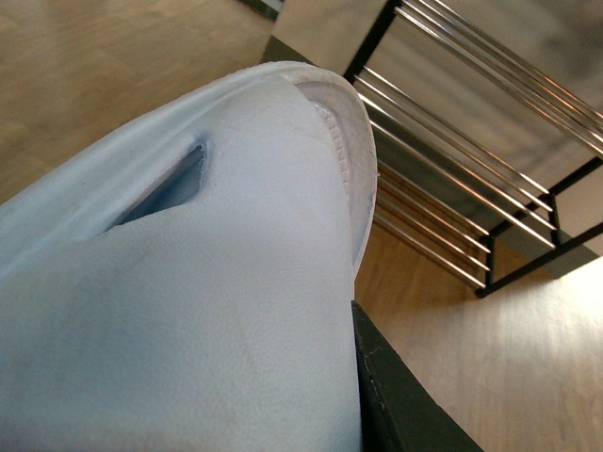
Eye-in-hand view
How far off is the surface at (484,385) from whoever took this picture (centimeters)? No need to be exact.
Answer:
63 cm
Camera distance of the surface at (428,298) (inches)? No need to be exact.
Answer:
28 in
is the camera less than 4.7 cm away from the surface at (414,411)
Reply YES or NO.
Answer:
NO
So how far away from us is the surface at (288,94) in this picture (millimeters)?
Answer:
96 mm
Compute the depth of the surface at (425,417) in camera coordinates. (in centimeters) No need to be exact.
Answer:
6 cm
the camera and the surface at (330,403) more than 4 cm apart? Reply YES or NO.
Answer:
YES
